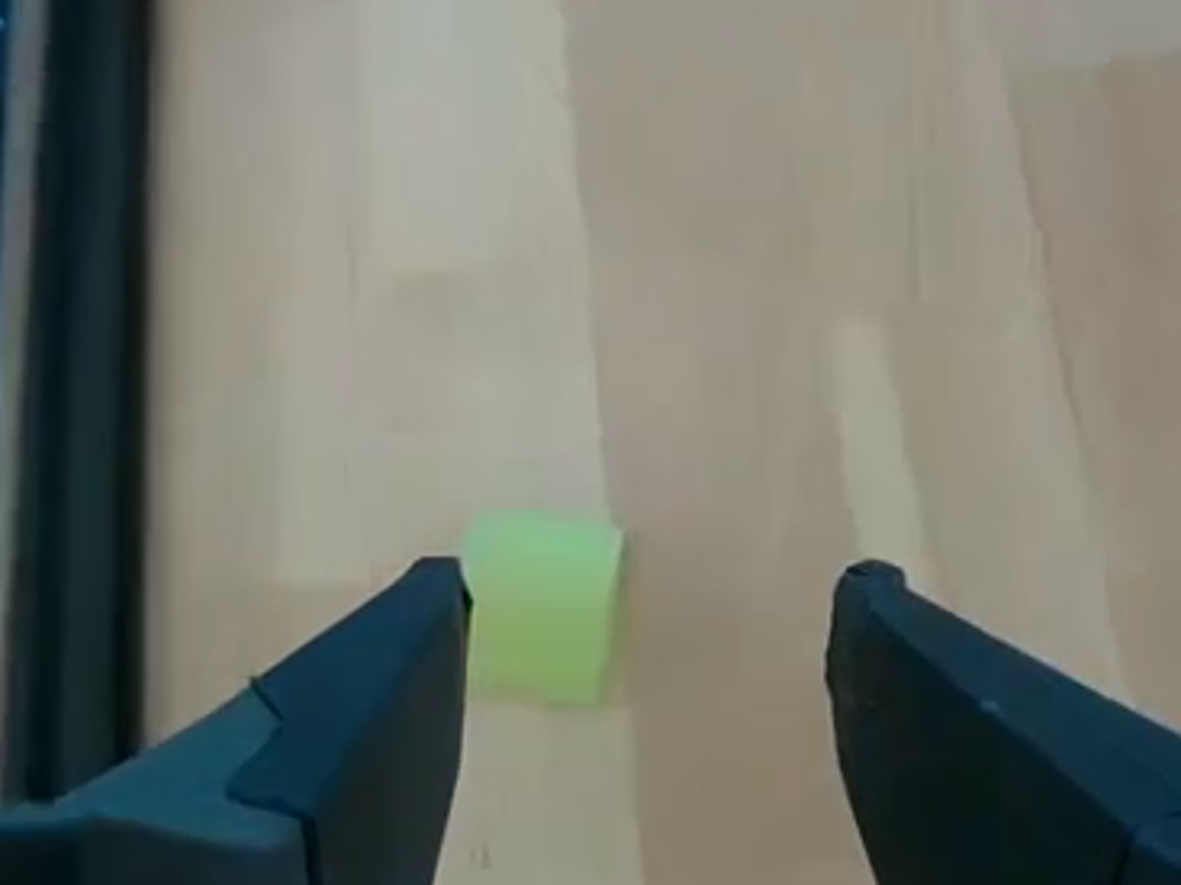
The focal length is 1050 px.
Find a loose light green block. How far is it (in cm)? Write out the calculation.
Position in the image: (545, 606)
Opposite edges: (534, 707), (546, 508)
Size in the image = sqrt((546 - 534)**2 + (707 - 508)**2) = 199 px
Actual size ~ 4.0 cm
Distance from the camera = focal length * actual size / size in the image = 1050 * 4.0 / 199 = 21.1 cm
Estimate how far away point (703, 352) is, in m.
0.22
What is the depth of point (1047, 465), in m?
0.20
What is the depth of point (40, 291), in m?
0.23
